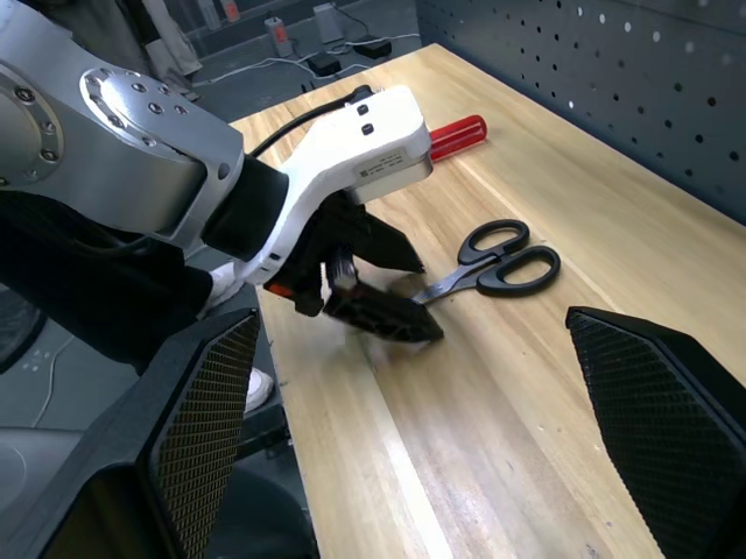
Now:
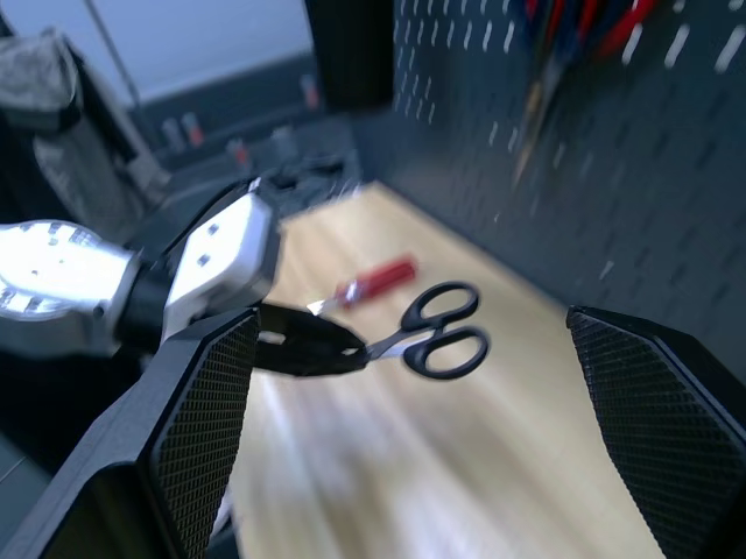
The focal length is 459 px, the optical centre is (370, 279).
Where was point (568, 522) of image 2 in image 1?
hidden
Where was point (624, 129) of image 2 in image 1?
out of view
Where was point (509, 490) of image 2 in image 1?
hidden
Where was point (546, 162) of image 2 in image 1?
out of view
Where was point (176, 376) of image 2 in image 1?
on the gripper
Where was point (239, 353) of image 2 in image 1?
on the gripper
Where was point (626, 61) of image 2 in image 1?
out of view
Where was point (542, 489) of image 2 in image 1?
hidden
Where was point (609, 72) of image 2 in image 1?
out of view
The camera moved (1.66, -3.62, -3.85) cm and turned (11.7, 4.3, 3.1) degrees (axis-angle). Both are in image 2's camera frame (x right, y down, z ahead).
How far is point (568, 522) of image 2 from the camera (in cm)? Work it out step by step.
In image 1: hidden, so can't triangulate
Depth ≈ 24.4 cm
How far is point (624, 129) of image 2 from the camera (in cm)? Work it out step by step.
In image 1: out of view, so can't triangulate
Depth ≈ 25.0 cm
